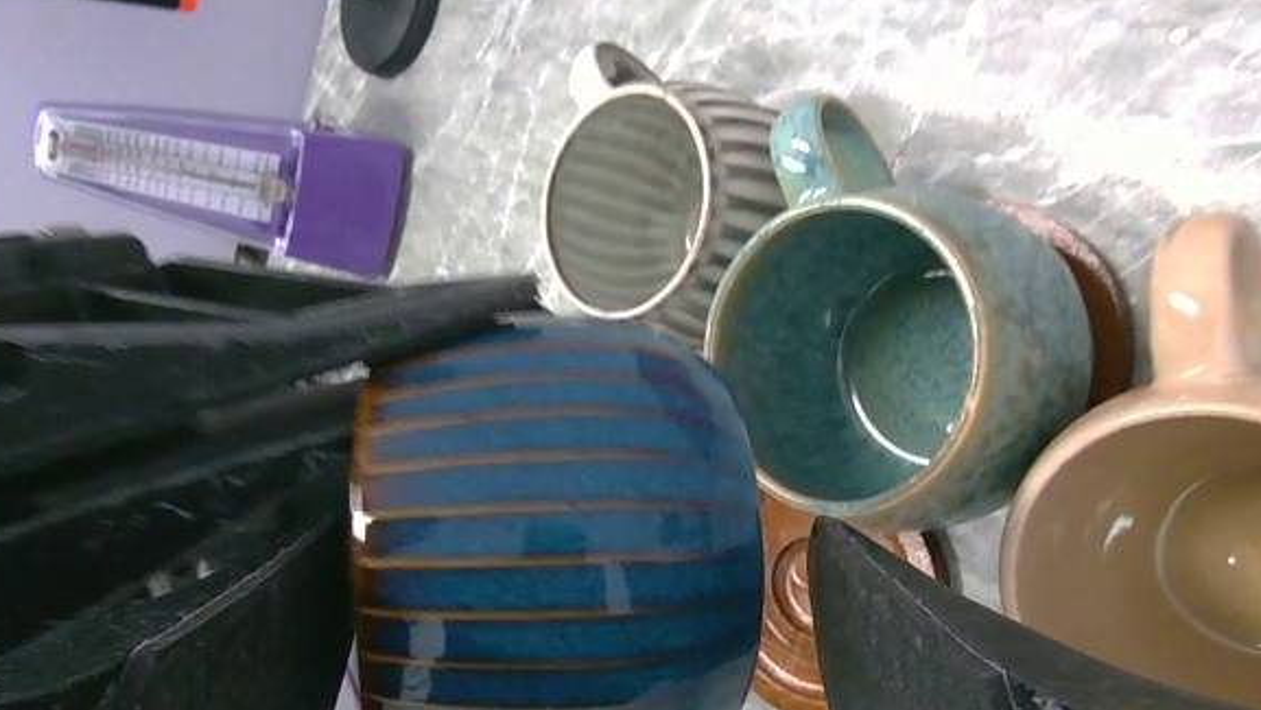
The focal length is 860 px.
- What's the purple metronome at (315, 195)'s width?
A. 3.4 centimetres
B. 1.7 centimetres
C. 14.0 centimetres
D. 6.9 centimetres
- D. 6.9 centimetres
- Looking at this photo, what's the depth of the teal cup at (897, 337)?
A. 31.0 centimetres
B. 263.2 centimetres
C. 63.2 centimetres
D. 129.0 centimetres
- A. 31.0 centimetres
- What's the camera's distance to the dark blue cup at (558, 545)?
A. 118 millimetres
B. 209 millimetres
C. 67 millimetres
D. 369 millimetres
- A. 118 millimetres
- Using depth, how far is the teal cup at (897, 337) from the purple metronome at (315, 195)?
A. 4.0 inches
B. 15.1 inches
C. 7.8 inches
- B. 15.1 inches
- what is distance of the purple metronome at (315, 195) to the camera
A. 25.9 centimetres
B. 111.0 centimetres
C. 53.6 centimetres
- C. 53.6 centimetres
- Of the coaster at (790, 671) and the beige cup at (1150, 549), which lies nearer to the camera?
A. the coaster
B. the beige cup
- B. the beige cup
